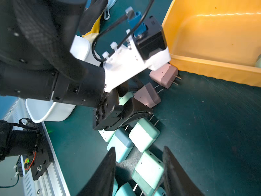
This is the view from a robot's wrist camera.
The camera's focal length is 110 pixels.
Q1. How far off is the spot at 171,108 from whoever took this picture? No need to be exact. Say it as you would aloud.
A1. Twenty-two centimetres

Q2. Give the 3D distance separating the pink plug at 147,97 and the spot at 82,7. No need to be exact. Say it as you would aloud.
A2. Seventeen centimetres

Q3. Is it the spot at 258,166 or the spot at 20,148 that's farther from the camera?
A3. The spot at 20,148

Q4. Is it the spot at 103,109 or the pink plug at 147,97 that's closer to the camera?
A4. The spot at 103,109

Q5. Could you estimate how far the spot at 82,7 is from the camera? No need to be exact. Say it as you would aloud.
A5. Seven centimetres

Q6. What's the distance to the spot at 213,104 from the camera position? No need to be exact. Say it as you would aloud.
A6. Nineteen centimetres

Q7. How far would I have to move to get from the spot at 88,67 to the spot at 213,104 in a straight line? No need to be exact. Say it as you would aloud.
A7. Twenty-one centimetres

